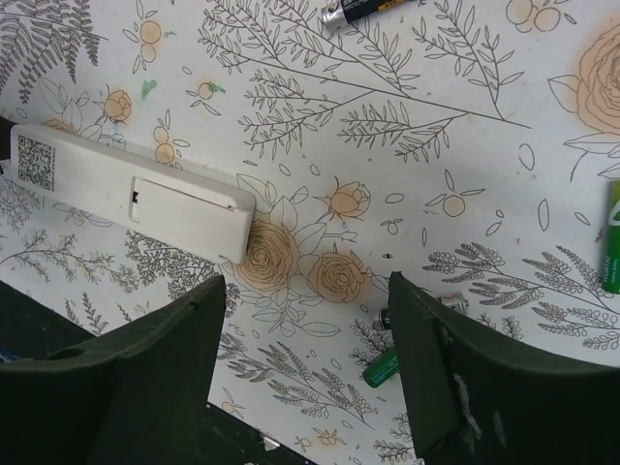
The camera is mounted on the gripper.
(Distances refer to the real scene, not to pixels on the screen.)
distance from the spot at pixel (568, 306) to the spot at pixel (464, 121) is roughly 9 centimetres
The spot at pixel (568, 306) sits 16 centimetres from the camera.
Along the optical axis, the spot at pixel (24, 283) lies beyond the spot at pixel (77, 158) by 7 centimetres.
